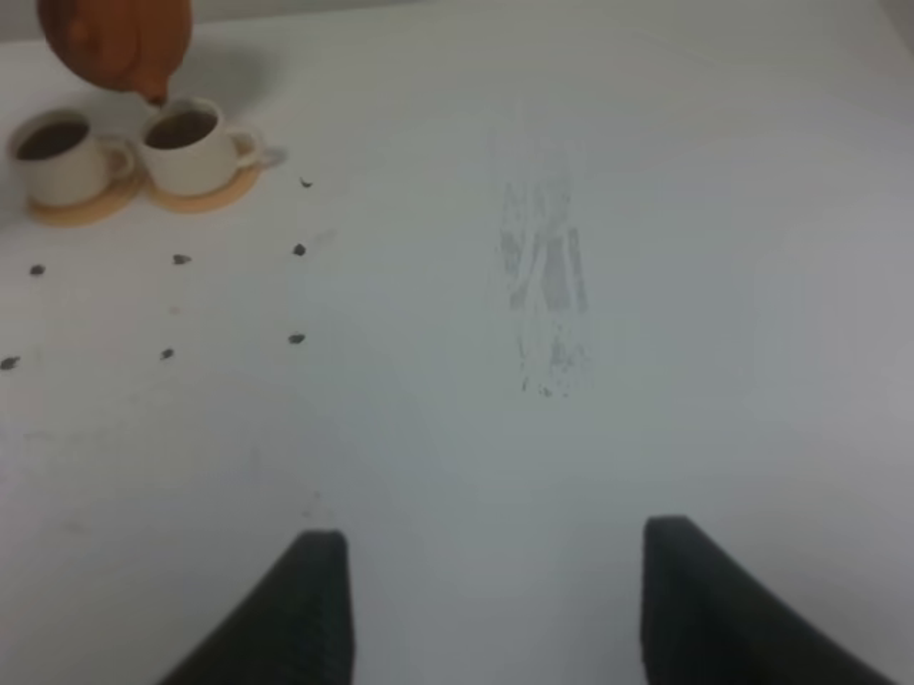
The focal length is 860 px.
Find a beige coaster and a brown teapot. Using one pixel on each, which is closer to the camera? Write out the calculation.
Beige coaster: at (116, 199), depth ≈ 56.0 cm
Brown teapot: at (119, 43), depth ≈ 48.6 cm
Comparison: 48.6 < 56.0
Closer to the camera: brown teapot
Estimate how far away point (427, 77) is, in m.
0.630
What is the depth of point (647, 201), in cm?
52.0
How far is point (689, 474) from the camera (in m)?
0.397
